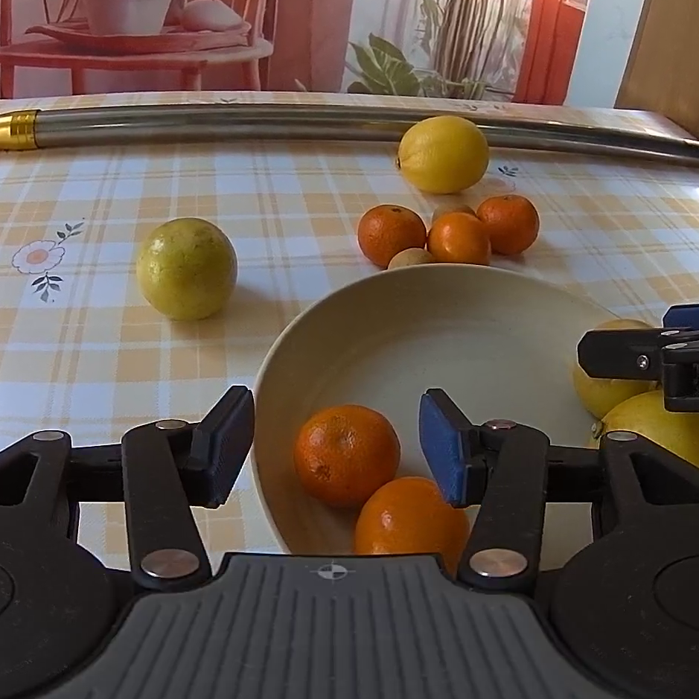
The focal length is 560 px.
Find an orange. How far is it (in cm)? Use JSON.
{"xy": [345, 451], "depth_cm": 17.0}
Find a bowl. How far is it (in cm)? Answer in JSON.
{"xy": [494, 336], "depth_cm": 26.0}
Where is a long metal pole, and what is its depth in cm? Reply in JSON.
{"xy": [155, 121], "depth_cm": 38.8}
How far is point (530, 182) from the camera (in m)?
0.414
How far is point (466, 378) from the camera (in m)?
0.240
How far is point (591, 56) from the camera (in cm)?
93.9
